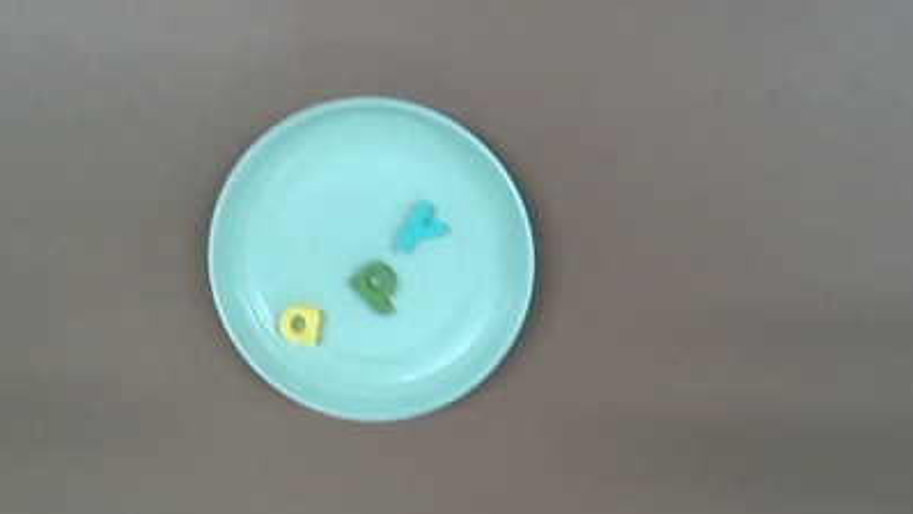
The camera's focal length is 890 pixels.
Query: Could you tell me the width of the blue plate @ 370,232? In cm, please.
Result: 19.9 centimetres
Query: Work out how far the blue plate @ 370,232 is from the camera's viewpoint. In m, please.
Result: 0.558 metres
